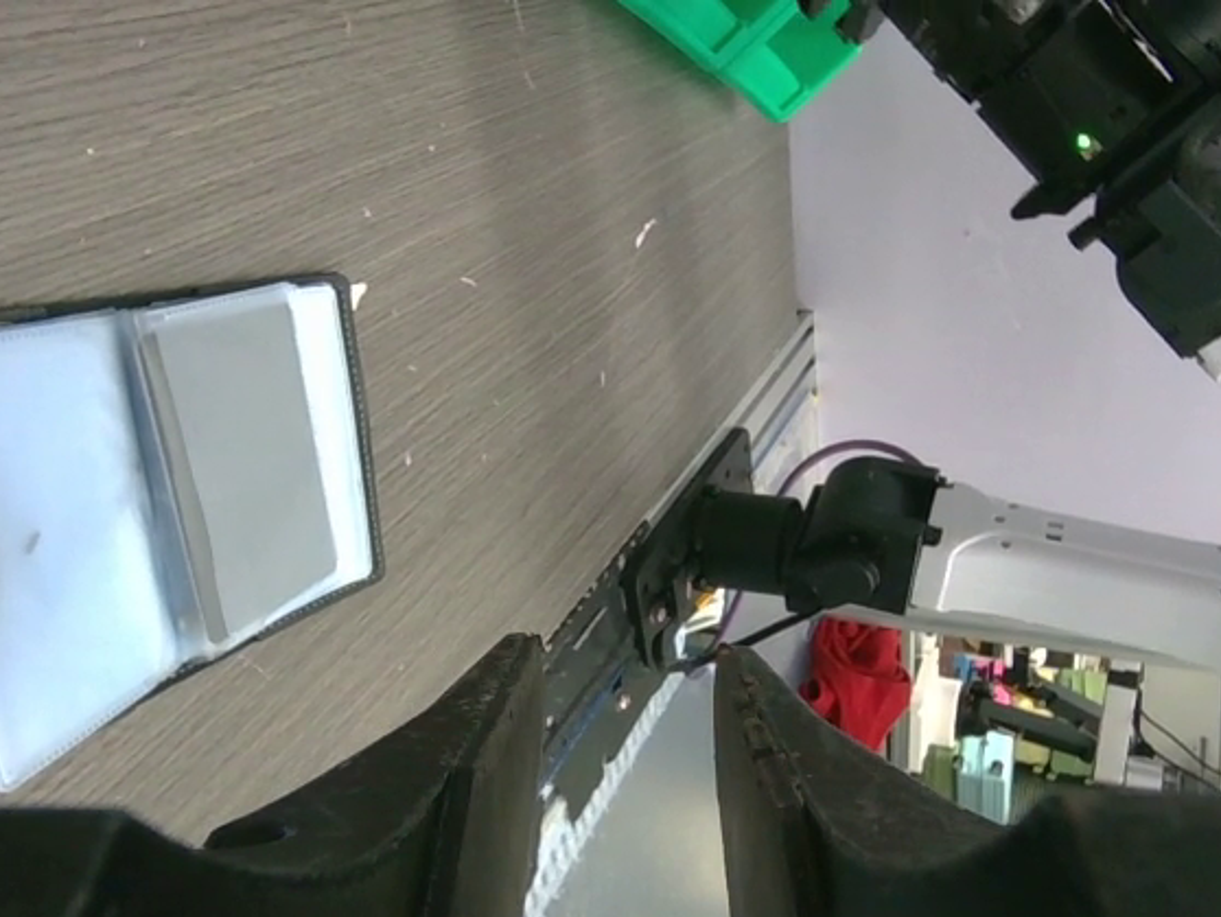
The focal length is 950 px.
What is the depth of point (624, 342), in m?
0.498
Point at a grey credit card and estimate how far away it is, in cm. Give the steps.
Location: (224, 370)
Endpoints: (209, 303), (274, 613)
Size in the image = √((274 − 209)² + (613 − 303)²) = 317 px
True size ≈ 8.9 cm
Depth = focal length × true size / size in the image = 950 × 8.9 / 317 = 26.7 cm
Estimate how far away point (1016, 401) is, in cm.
77.8
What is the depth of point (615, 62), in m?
0.457
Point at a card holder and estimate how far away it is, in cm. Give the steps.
Location: (68, 635)
Endpoints: (30, 311), (79, 738)
Size in the image = √((79 − 30)² + (738 − 311)²) = 430 px
True size ≈ 9.7 cm
Depth = focal length × true size / size in the image = 950 × 9.7 / 430 = 21.4 cm
